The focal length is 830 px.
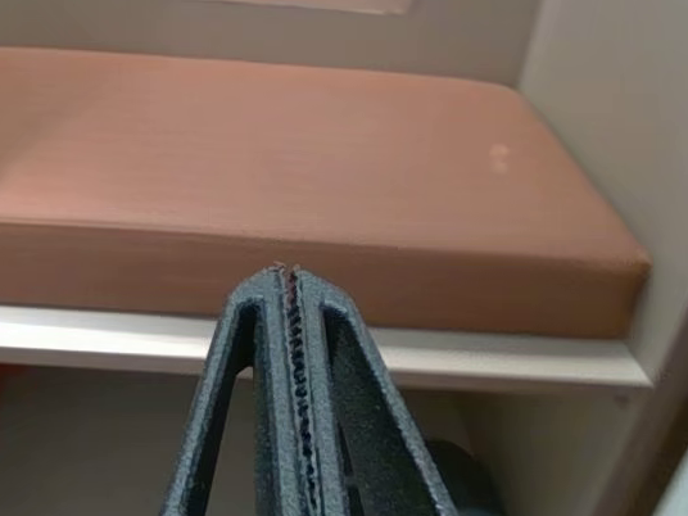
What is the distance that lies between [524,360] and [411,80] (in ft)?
1.532

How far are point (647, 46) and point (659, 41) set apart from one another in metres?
0.020

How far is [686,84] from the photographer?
76.0cm

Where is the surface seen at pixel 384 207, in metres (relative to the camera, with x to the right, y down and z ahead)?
(0.032, -0.044, 0.769)

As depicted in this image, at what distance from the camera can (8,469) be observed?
38.94 inches

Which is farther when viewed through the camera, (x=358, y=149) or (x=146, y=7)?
(x=146, y=7)

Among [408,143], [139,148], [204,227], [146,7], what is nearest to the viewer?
[204,227]

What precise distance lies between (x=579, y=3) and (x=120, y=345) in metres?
0.635

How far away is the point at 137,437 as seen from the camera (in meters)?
1.083

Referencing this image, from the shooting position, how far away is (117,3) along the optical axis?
3.364 ft

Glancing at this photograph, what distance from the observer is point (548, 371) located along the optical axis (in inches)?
29.71

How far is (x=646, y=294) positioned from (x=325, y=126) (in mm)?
360

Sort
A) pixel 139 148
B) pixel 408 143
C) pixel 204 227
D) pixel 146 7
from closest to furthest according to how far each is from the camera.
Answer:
pixel 204 227
pixel 139 148
pixel 408 143
pixel 146 7

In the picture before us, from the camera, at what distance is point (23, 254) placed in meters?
0.679

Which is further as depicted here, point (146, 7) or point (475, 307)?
point (146, 7)

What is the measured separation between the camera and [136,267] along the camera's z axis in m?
0.701

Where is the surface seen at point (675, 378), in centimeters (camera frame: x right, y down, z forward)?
(27.9, 10.5, 75.7)

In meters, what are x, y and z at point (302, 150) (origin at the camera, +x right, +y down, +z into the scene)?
(-0.046, -0.107, 0.852)

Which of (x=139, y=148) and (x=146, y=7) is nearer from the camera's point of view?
(x=139, y=148)

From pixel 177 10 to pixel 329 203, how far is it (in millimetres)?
428

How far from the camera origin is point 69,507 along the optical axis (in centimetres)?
95.9

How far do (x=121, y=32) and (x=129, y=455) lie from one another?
1.783ft

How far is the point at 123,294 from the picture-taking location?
712 millimetres
